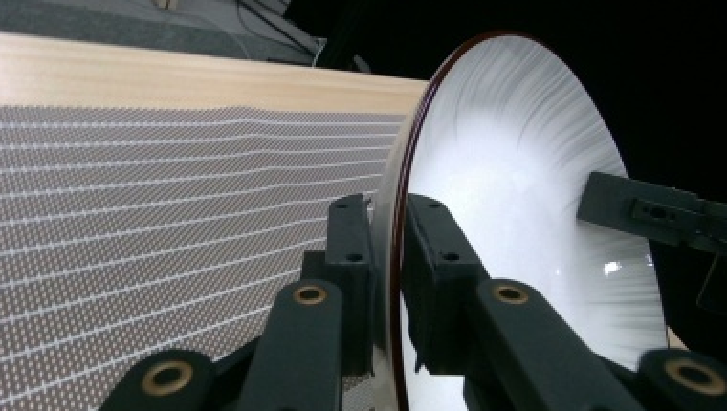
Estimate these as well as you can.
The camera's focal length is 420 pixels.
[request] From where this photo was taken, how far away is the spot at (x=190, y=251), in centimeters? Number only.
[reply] 18.4
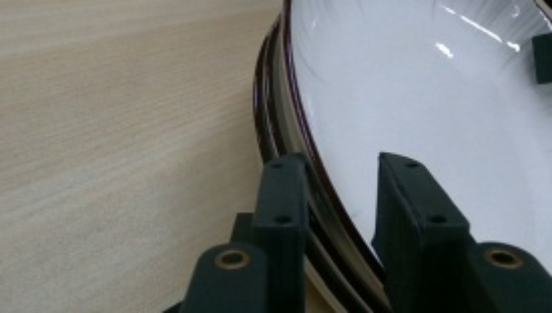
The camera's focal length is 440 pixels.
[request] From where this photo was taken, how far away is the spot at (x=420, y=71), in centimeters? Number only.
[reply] 20.1
